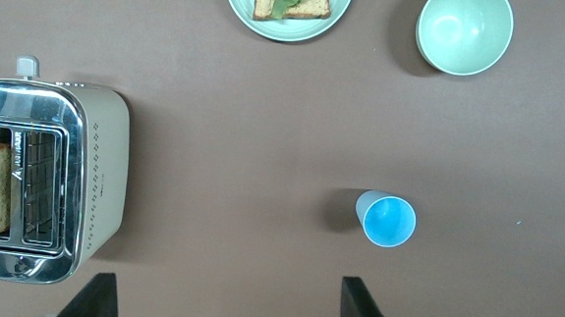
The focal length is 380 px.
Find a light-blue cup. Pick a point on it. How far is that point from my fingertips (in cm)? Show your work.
Where the fingertips would meet: at (229, 297), depth ≈ 16.4 cm
Light-blue cup: at (386, 217), depth ≈ 60.9 cm
Forward = object depth − fingertip depth = 60.9 − 16.4 = 44.5 cm
Right of the fingertips ≈ 22.3 cm
Down from the fingertips ≈ 4.0 cm
Straight-line distance = √(forward² + right² + down²) = √(44.5² + 22.3² + 4.0²) = 49.9 cm
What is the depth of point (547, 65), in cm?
60.0
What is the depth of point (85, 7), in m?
0.594
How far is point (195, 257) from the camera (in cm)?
65.4
